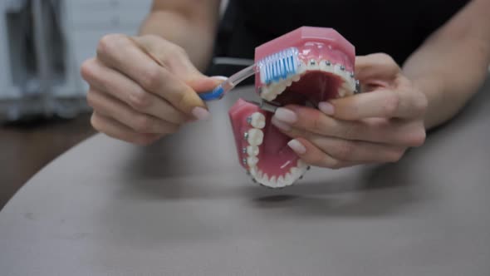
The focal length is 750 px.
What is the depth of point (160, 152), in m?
0.62
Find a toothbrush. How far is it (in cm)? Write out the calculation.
Pixel: (262, 67)
Opposite edges: (200, 97), (297, 56)
Size in pixels = √((297 - 200)² + (97 - 56)²) = 105 px
Actual size ≈ 6.8 cm
Depth = focal length × actual size / size in pixels = 750 × 6.8 / 105 = 48.6 cm
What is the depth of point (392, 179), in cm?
56.0
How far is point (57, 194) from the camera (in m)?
0.54
